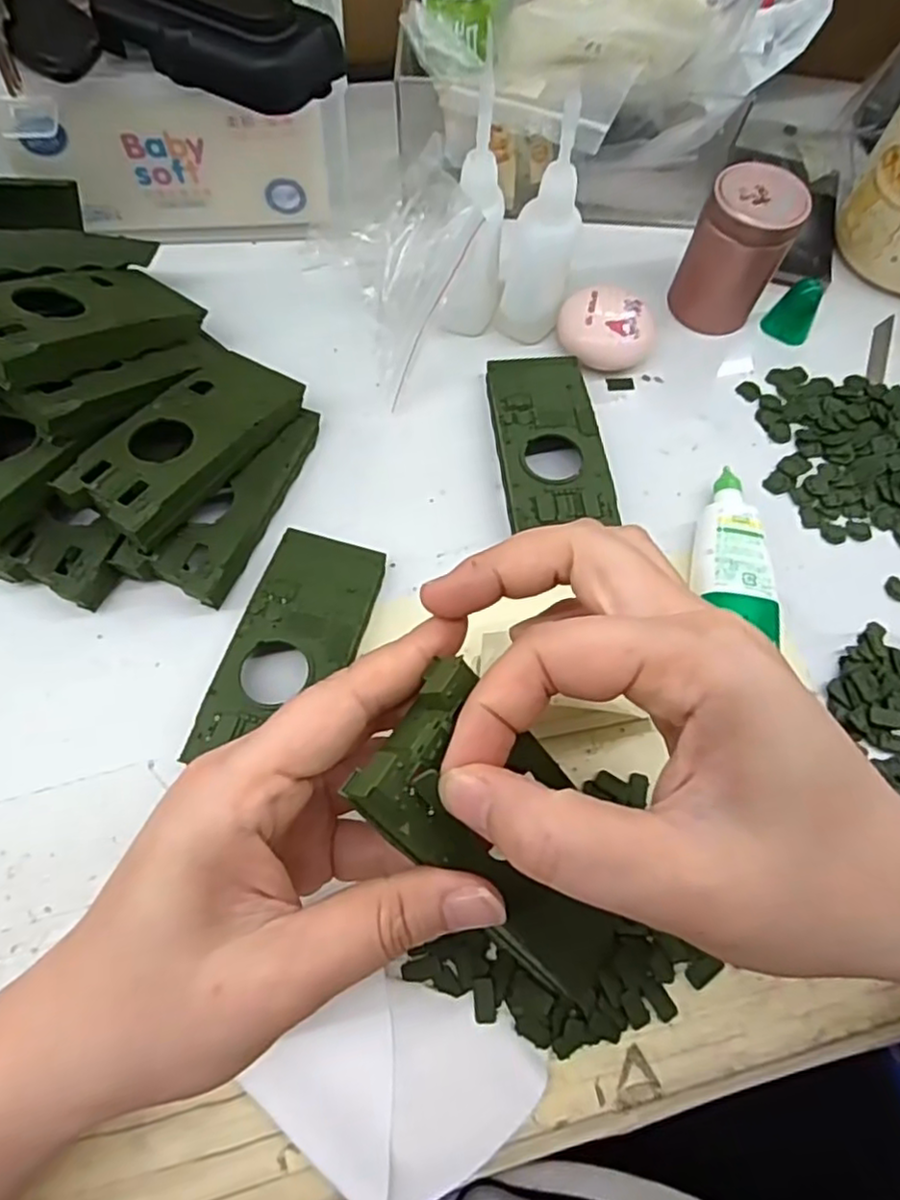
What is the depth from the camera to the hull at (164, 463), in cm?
29.0
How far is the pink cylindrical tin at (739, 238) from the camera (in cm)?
33.8
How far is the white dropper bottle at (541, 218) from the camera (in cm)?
31.1
